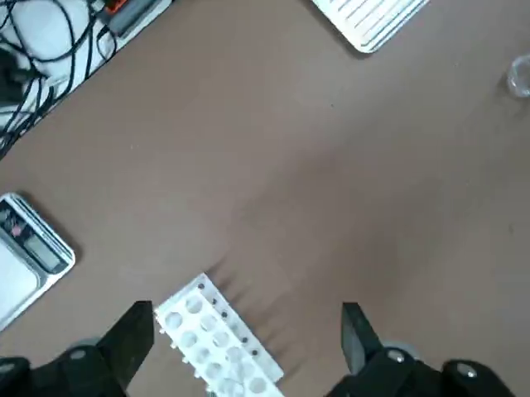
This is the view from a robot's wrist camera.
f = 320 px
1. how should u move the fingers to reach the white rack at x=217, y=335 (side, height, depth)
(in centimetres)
6.4 cm to the left; 16.8 cm down; 26.7 cm forward
